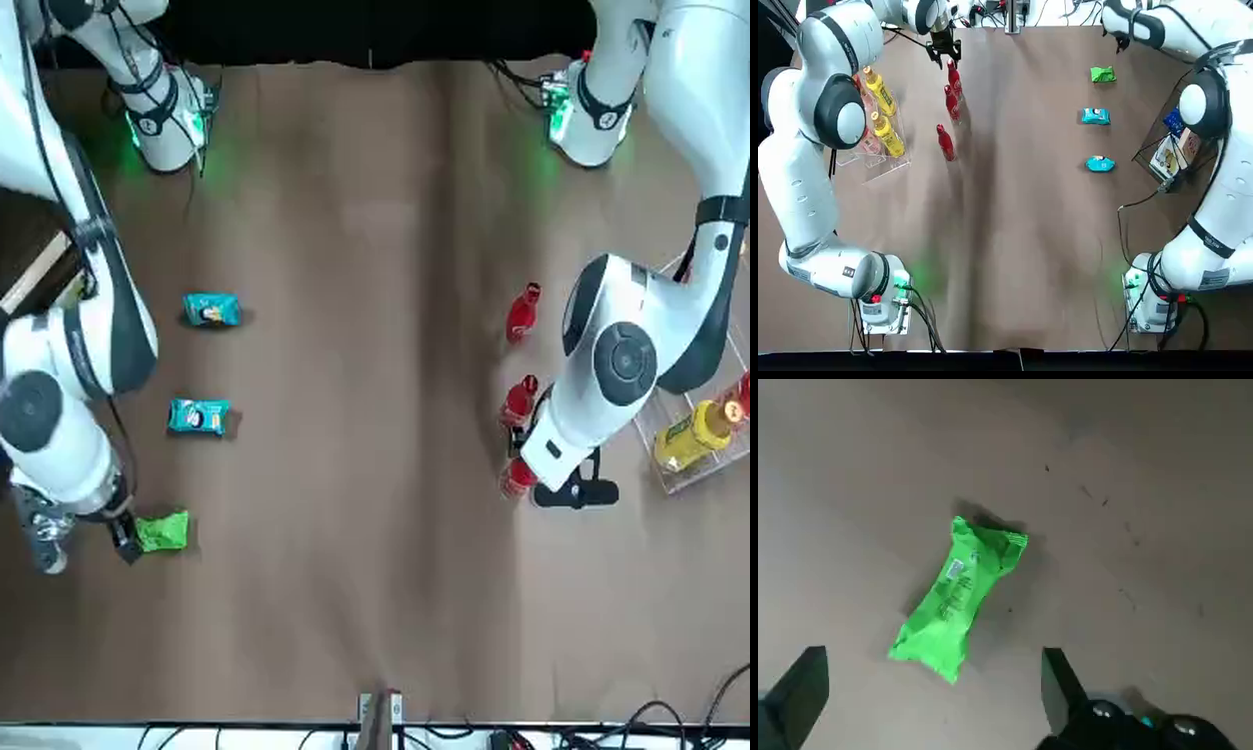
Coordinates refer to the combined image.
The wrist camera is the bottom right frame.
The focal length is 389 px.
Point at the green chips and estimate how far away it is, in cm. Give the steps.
Location: (957, 596)
Opposite edges: (925, 665), (991, 529)
Size in the image = √((991 - 925)² + (665 - 529)²) = 151 px
Physical size ≈ 11.7 cm
Depth = focal length · physical size / size in the image = 389 · 11.7 / 151 = 30.1 cm
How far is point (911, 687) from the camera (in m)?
0.32
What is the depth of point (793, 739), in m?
0.11
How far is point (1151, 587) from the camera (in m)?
0.32
